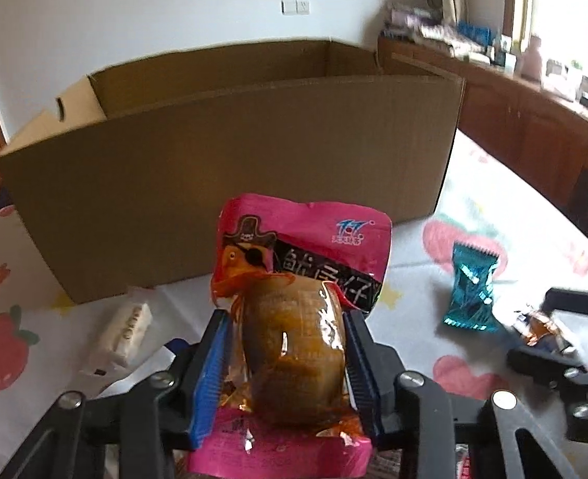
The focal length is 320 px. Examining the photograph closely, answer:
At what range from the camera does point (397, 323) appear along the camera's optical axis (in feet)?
0.592

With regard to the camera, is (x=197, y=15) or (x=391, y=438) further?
(x=197, y=15)

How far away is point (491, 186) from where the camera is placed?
304 mm

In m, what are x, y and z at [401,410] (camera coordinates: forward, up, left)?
(0.070, -0.044, -0.028)

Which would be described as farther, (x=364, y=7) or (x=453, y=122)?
(x=364, y=7)

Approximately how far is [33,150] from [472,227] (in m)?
0.316

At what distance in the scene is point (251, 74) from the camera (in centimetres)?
33.5

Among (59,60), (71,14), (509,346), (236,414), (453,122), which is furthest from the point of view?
(59,60)

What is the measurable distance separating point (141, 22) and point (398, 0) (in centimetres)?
158.1

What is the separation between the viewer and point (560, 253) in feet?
0.737

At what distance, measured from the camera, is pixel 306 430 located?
0.091 metres

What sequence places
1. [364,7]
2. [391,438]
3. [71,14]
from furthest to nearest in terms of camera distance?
[364,7]
[71,14]
[391,438]

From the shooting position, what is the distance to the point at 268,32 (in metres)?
1.552

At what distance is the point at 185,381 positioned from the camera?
0.250 feet

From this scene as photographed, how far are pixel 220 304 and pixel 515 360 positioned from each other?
0.550ft

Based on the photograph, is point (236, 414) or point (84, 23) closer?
point (236, 414)

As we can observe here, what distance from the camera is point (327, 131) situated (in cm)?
17.1

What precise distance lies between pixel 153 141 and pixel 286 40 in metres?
0.266

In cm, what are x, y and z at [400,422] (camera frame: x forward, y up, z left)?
(6.6, -4.5, -2.6)

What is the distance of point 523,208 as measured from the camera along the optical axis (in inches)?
10.92

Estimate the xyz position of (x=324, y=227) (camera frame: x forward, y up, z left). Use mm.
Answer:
(130, 5, -12)

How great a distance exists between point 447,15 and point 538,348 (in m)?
1.973

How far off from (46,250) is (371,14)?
214.2cm
